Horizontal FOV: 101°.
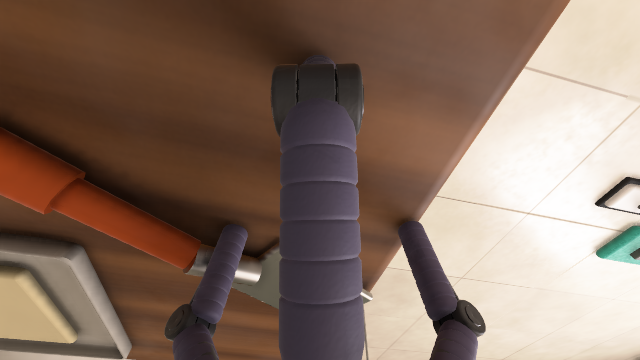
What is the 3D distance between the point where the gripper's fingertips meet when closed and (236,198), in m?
0.044

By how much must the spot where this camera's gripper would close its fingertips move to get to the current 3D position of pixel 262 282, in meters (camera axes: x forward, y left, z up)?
(0.039, 0.038, -0.062)

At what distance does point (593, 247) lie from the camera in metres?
1.456

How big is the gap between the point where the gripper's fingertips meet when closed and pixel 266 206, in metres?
0.031

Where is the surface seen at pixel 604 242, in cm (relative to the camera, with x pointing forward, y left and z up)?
(142.9, -153.5, -33.7)

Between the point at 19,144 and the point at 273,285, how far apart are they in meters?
0.139

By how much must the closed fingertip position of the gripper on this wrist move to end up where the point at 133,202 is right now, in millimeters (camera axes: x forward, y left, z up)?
(4, 97, -7)

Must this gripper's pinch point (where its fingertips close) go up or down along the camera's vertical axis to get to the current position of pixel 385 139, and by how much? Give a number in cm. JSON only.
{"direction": "up", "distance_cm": 2.2}

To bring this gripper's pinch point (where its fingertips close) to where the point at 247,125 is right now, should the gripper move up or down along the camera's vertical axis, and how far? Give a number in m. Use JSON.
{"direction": "up", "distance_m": 0.027}

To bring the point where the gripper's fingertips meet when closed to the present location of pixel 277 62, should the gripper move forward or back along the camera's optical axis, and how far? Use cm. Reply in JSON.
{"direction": "back", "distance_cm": 3.8}

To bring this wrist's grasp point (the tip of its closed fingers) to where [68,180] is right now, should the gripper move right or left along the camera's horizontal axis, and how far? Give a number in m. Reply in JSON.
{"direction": "left", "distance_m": 0.104}

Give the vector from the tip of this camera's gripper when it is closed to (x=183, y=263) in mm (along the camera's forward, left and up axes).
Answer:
(-1, 69, -37)

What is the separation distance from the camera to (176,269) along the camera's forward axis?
17.4 centimetres

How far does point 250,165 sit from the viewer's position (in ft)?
0.401

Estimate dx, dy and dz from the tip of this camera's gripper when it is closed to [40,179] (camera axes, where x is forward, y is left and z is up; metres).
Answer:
(-0.029, 0.110, 0.005)

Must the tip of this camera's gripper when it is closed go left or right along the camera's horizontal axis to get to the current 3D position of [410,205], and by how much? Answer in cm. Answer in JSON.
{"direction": "right", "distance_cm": 4.7}

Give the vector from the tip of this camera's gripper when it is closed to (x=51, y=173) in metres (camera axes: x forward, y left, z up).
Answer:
(-0.026, 0.108, 0.007)

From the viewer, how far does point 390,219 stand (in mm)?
145
